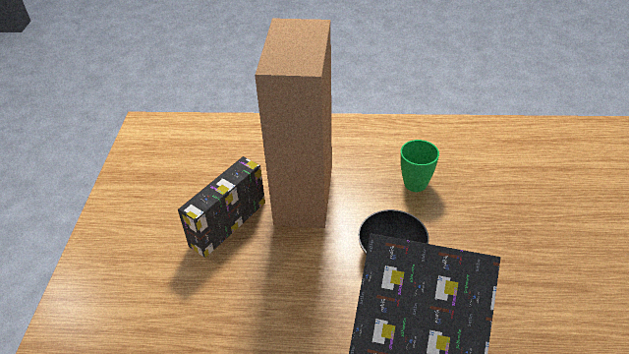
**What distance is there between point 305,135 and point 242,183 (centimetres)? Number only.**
13.3

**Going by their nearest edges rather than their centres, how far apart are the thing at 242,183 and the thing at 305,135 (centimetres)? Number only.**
1.8

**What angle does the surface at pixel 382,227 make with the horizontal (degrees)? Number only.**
44

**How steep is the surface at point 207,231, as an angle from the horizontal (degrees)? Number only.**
90

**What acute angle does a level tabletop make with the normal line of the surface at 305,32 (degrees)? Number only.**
90

